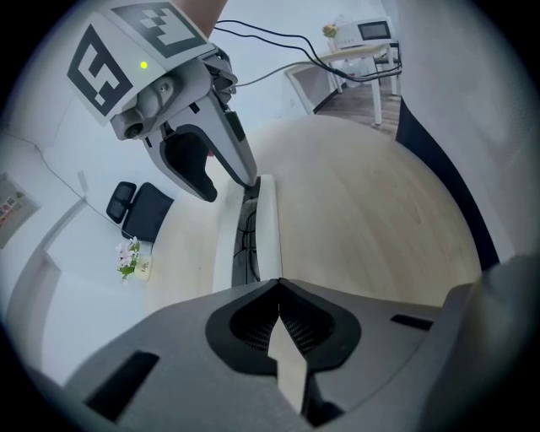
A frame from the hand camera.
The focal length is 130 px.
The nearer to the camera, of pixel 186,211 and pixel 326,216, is pixel 326,216.
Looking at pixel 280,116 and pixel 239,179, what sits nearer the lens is pixel 239,179.
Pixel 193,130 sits 3.3 inches from the camera.
